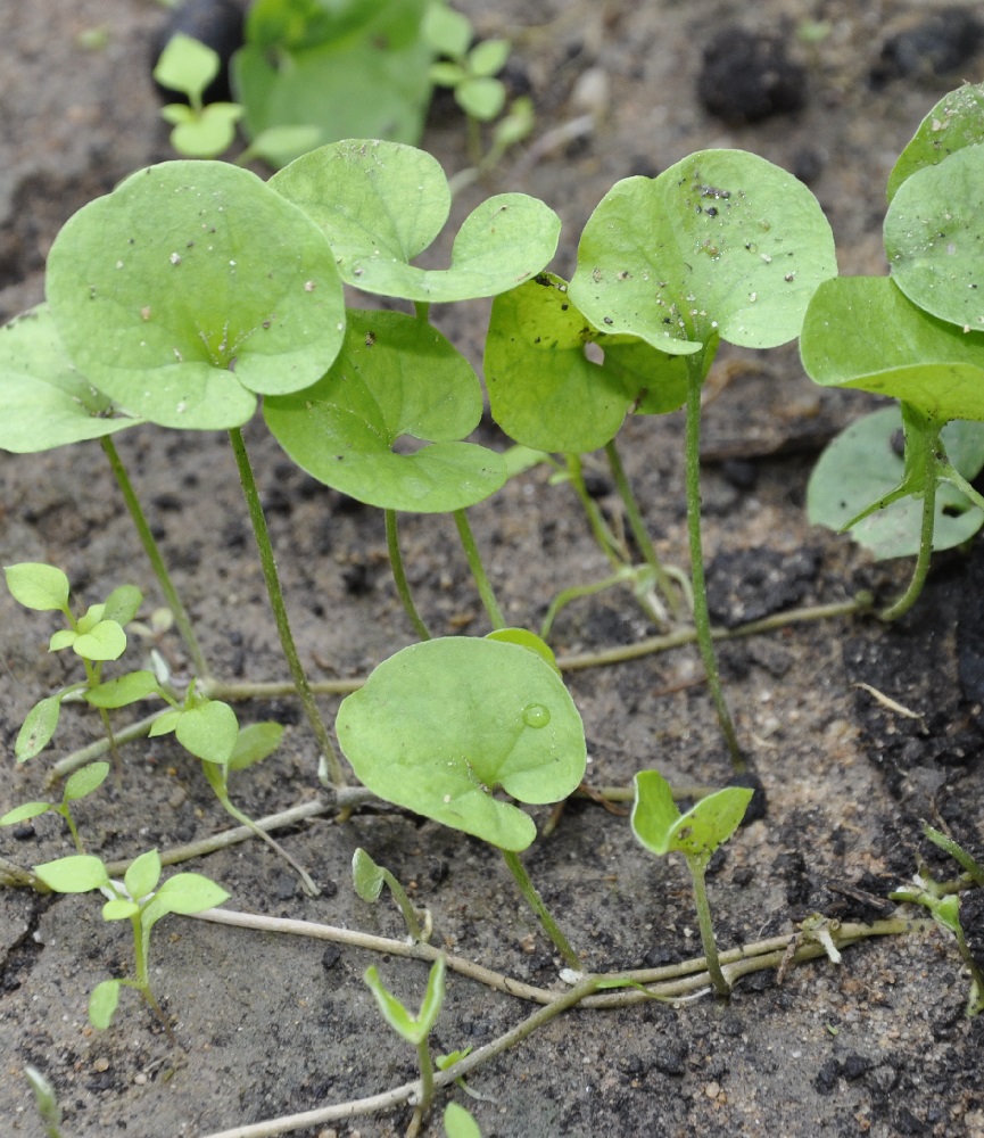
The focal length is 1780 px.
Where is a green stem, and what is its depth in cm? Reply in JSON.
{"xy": [700, 561], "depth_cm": 12.2}
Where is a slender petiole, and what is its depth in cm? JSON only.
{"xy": [280, 608], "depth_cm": 11.9}
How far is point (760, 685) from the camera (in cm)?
13.8
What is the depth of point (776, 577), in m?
0.144
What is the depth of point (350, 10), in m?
0.183
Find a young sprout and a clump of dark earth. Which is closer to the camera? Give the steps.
Young sprout: at (688, 841), depth ≈ 10.6 cm
Clump of dark earth: at (749, 77), depth ≈ 17.7 cm
Comparison: 10.6 < 17.7
Closer to the camera: young sprout
